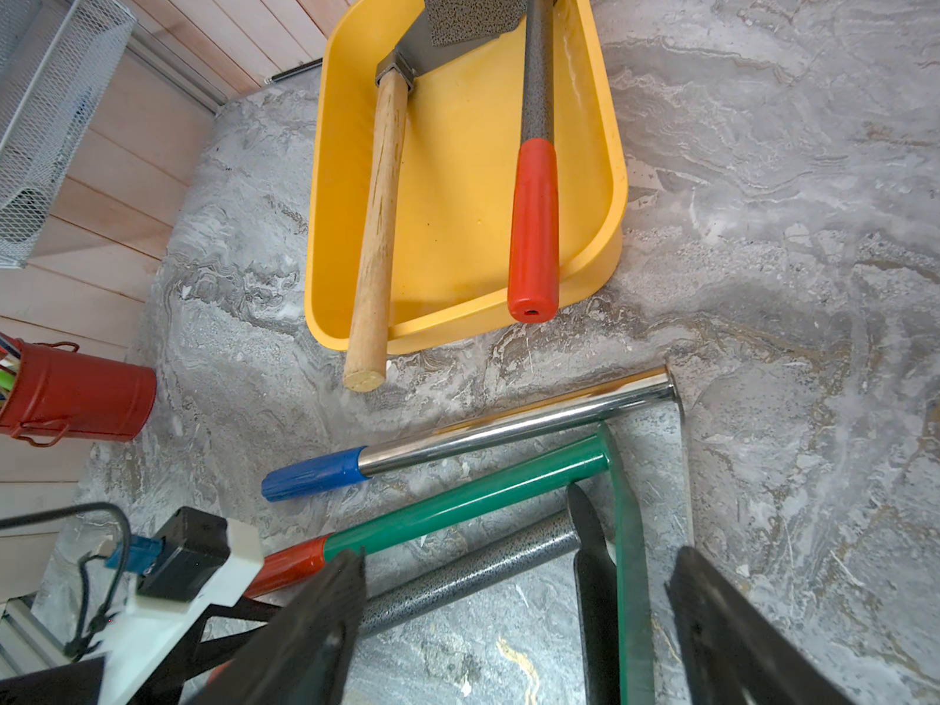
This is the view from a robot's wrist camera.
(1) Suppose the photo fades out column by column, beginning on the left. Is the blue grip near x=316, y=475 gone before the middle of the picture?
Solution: yes
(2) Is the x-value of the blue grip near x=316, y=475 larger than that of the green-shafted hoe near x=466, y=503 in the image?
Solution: no
